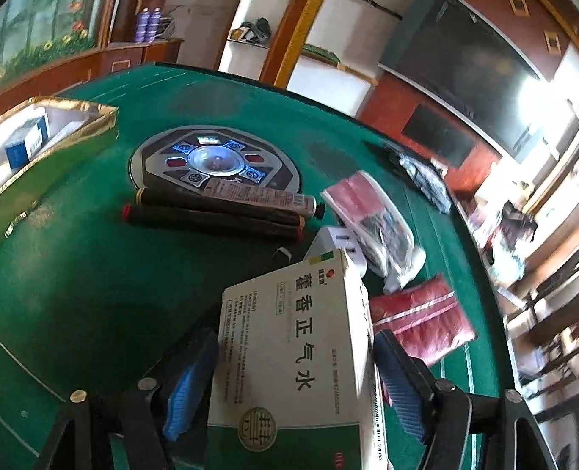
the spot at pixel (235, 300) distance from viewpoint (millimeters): 125
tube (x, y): (256, 195)
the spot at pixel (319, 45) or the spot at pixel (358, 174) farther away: spot at pixel (319, 45)
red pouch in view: Yes.
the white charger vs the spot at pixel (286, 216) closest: white charger
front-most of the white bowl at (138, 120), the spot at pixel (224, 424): No white bowl visible.
